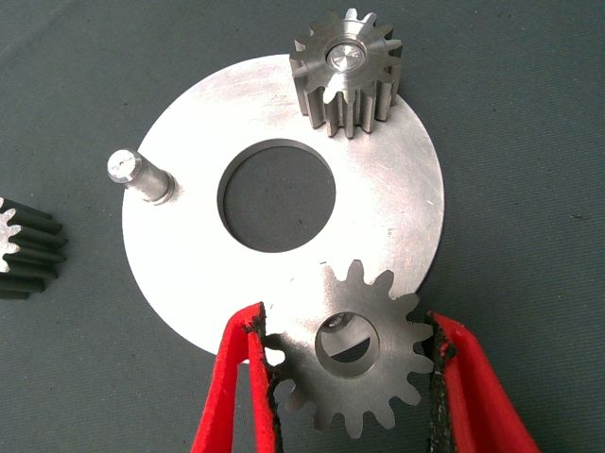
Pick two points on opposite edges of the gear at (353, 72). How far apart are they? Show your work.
Real size ≈ 3.8 cm
Endpoints: (296, 85), (400, 62)
Apparent size = √((400 - 296)² + (85 - 62)²) = 107 px
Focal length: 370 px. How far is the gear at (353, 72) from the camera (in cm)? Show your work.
Distance = focal length × real size / apparent size = 370 × 3.8 / 107 = 13.1 cm
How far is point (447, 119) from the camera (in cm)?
15.7
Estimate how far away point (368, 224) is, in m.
0.14
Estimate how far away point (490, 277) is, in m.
0.14
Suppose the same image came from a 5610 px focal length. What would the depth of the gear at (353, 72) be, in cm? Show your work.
Distance = focal length × real size / apparent size = 5610 × 3.8 / 107 = 199.2 cm
